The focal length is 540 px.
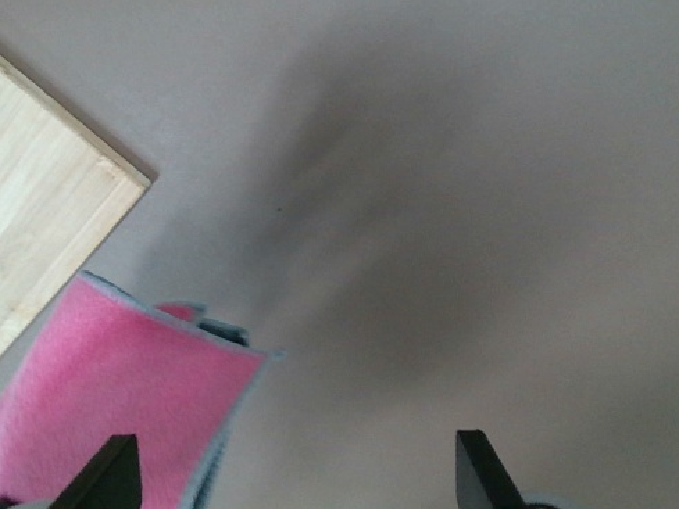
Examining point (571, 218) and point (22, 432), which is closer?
point (22, 432)

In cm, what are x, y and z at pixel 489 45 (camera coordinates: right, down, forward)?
(10.1, -14.2, 36.1)

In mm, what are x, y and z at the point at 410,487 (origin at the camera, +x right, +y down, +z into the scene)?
(78, 257, 595)

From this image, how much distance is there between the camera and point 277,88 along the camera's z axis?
0.385m

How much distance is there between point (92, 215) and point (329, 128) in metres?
0.206

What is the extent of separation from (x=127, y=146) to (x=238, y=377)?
25.5cm

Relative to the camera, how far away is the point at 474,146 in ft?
1.300

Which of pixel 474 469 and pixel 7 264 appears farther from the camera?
pixel 7 264

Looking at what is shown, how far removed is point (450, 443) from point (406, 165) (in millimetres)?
306

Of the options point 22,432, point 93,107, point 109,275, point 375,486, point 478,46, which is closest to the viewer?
point 22,432

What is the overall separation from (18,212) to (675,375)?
59.0 centimetres

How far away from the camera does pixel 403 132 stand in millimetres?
395

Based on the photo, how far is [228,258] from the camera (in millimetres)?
461

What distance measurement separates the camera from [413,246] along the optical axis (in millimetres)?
442

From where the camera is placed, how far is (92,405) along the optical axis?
9.11 inches

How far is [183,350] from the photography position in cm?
23.9

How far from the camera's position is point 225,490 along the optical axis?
0.618 m

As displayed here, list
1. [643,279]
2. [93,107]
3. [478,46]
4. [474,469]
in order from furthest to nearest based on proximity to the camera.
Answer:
[643,279], [93,107], [478,46], [474,469]

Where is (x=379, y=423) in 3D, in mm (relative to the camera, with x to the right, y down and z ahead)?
(41, 172, 548)

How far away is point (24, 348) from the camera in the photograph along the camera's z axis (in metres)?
0.525

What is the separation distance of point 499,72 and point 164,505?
1.077 ft

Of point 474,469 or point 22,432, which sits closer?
point 474,469

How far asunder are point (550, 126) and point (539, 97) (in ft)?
0.078
